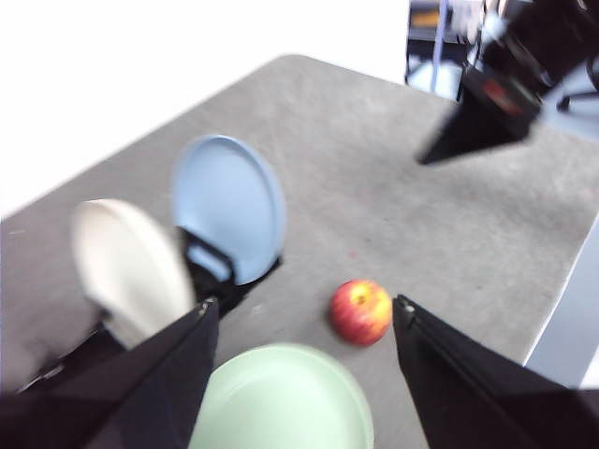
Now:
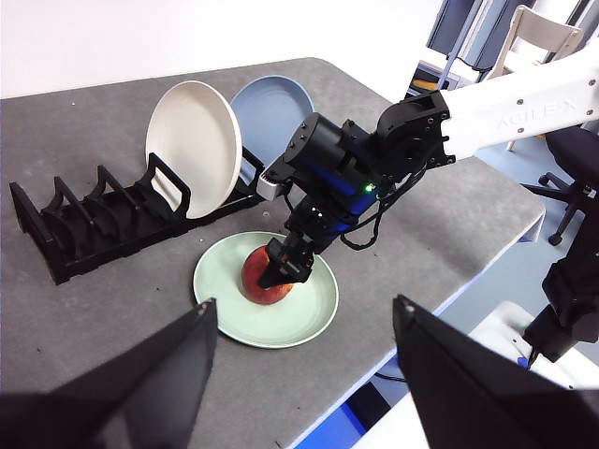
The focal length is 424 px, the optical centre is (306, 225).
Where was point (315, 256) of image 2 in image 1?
hidden
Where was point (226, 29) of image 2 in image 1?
[163, 72]
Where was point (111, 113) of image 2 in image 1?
[59, 230]
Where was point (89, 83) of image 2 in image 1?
[30, 198]
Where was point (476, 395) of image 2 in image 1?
on the gripper
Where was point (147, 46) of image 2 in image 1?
[77, 131]
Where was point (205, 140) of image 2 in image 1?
[142, 262]
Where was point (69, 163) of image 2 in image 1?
[17, 321]
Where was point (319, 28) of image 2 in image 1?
[274, 21]
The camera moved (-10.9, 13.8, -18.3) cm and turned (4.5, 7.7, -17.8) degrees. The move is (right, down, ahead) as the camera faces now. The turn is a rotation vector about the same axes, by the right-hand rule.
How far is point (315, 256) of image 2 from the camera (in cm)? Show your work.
Match in image 1: hidden, so can't triangulate
Depth by eye ≈ 65.0 cm
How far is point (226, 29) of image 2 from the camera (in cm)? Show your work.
Match in image 1: (163, 72)
Lens distortion: small
With the camera's turn undone = (163, 72) rotated by (-4.5, -7.7, 17.8) degrees = (153, 56)
Disparity in x = 153 − 226 = -73 px
Pixels from centre = 153 − 306 = -153 px
Depth = (focal length × move right − pixels from centre × move ahead) / disparity = (424 × (-10.9) − (-153) × (-18.3)) / (-73) = (-4621.6 − 2799.9) / (-73) = -7421.5 / (-73) = 101.7 cm
